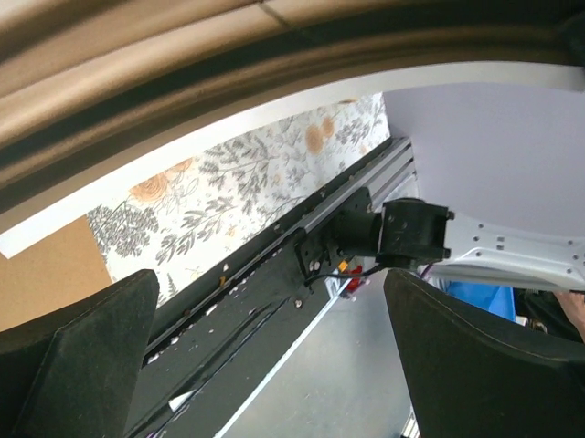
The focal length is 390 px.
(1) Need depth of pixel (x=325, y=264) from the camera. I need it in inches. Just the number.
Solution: 21.3
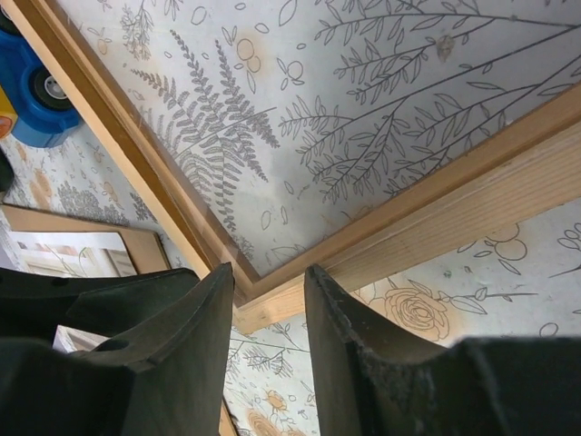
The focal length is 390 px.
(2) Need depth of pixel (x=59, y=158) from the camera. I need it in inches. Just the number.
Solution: 12.5
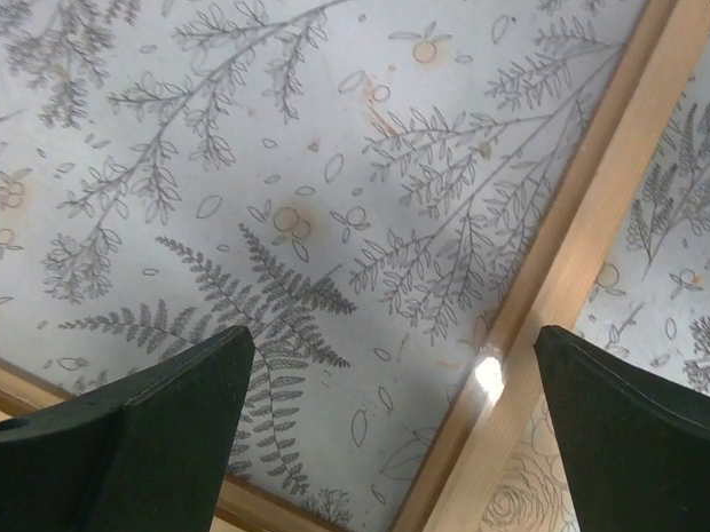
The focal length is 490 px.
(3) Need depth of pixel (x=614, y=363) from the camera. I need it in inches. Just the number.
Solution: 4.1
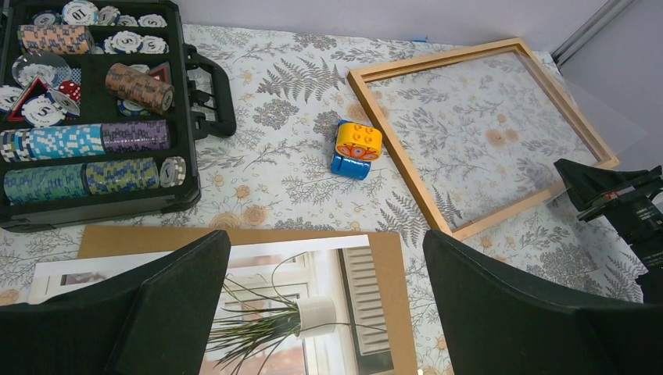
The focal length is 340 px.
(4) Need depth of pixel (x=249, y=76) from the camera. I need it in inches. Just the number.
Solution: 21.6
